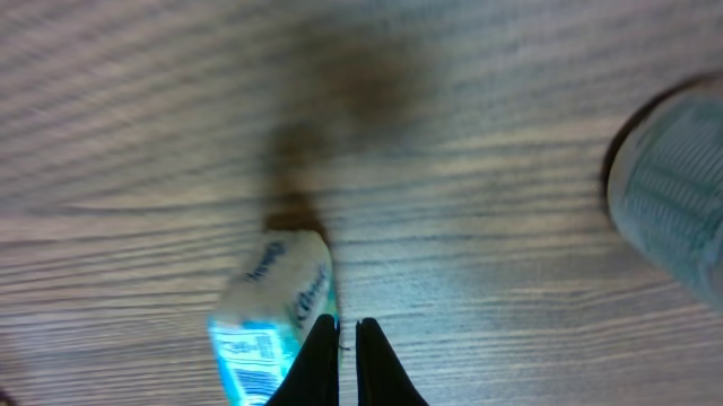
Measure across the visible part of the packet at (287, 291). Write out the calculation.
Actual span: about 5.4 cm
Edges: (218, 370), (327, 248)
Apparent span = sqrt((327 - 218)^2 + (370 - 248)^2) = 164 px
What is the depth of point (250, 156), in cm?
13.4
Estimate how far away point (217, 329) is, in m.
0.099
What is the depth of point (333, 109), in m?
0.127
